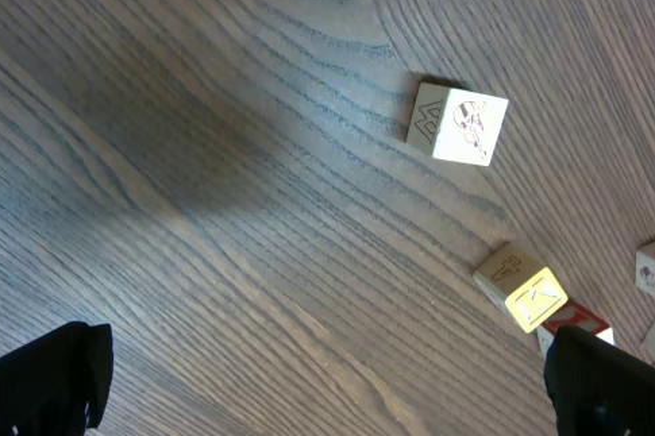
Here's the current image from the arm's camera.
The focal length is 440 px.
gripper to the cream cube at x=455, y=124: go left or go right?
right

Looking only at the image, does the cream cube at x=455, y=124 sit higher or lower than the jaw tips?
higher

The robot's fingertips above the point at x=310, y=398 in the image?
yes

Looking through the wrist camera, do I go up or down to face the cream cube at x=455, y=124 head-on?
up

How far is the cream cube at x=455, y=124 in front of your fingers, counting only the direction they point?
4.5 inches

